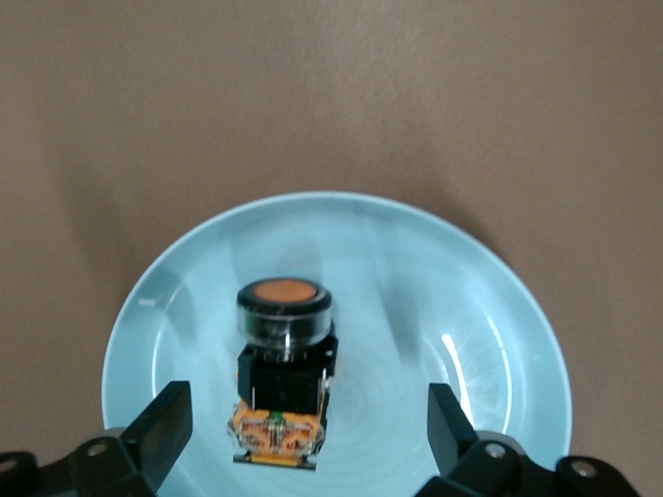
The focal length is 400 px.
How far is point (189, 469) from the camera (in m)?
0.185
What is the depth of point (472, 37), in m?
0.143
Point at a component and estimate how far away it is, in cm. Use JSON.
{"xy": [286, 362], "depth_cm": 14.4}
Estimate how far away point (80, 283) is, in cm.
17.4
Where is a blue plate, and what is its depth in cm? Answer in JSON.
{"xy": [431, 310], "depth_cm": 16.1}
